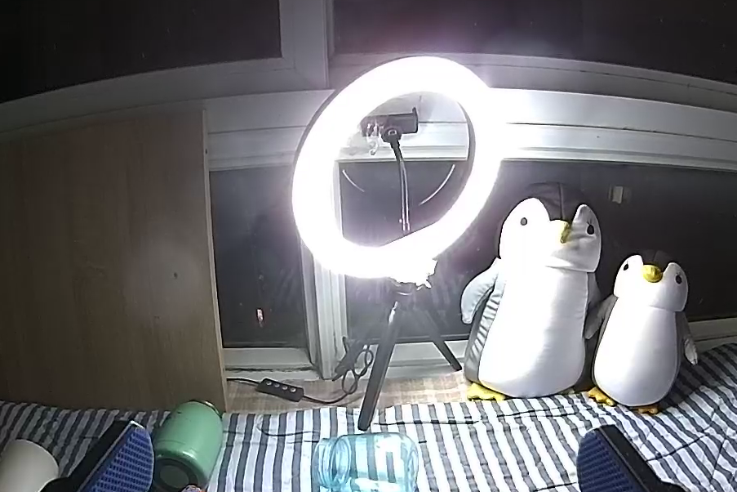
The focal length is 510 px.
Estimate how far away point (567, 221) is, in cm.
60.9
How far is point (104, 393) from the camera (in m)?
0.65
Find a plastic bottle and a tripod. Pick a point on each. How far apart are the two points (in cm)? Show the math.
Plastic bottle: at (376, 467), depth ~ 49.9 cm
Tripod: at (403, 297), depth ~ 66.0 cm
Gap across the image ~ 17.6 cm
Depth gap = 66.0 - 49.9 = 16.1 cm
Total distance = sqrt(gap across the image**2 + depth gap**2) = sqrt(17.6**2 + 16.1**2) = 23.9 cm
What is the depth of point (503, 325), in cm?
67.5
